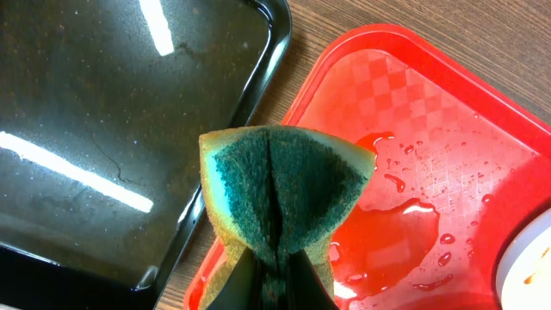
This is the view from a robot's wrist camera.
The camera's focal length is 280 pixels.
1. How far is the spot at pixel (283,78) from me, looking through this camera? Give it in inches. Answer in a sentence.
In this image, the depth of the spot at pixel (283,78) is roughly 7.8 inches.
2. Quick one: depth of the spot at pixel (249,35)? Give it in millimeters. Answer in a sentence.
From the lens, the spot at pixel (249,35) is about 186 millimeters away.
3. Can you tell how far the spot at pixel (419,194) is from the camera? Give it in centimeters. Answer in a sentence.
From the lens, the spot at pixel (419,194) is about 23.5 centimeters away.
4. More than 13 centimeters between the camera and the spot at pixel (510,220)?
Yes
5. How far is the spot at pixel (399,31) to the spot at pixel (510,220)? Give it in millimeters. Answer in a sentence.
distance from the spot at pixel (399,31) to the spot at pixel (510,220) is roughly 202 millimeters
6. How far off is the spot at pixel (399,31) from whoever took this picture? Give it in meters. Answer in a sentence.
From where the picture was taken, the spot at pixel (399,31) is about 0.190 meters away.
